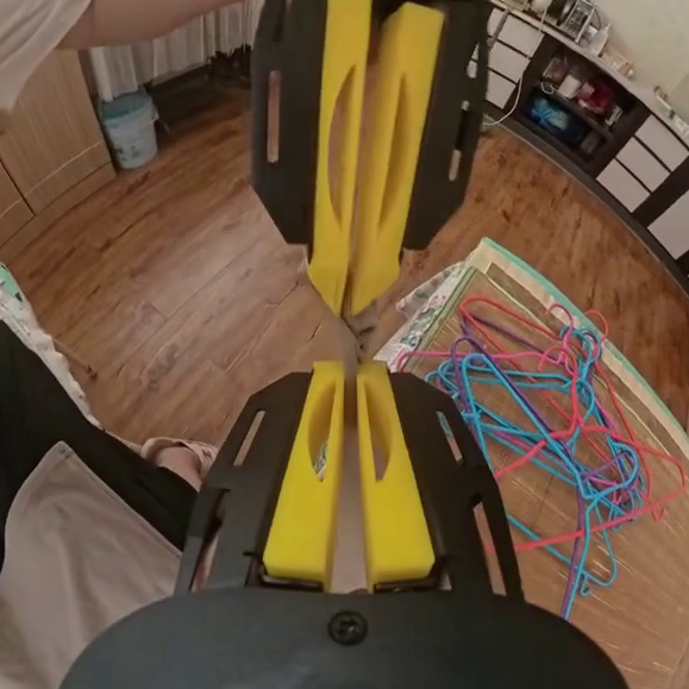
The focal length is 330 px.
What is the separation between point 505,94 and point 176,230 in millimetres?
2287

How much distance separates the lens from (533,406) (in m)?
0.429

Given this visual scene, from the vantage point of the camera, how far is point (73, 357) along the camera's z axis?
886 mm

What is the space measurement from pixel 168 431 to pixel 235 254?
0.641 m

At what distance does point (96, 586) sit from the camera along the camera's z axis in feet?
0.674

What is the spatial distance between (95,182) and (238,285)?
92.5cm

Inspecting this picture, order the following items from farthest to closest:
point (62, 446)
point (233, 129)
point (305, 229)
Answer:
1. point (233, 129)
2. point (62, 446)
3. point (305, 229)

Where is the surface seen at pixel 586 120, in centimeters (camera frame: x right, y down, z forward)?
(167.4, -159.7, 168.4)

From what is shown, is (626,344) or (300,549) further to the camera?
(626,344)

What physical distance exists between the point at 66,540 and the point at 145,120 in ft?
5.030

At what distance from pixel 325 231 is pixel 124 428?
1.020 meters

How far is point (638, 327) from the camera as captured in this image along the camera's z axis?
1399 mm

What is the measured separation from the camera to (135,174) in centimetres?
124.7

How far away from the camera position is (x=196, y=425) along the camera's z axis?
0.877 metres

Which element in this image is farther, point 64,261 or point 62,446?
point 64,261

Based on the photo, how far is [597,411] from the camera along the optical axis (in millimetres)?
434

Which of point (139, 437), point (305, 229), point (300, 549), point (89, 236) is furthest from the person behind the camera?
point (89, 236)

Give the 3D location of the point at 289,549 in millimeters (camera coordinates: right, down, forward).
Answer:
(-11, 41, 59)

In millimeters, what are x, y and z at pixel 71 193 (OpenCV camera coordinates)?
(-1183, -682, 1097)

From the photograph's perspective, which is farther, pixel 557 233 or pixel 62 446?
pixel 557 233

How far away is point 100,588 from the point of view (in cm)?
20.6

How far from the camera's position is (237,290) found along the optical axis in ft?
3.533

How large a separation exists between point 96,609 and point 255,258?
109.6cm
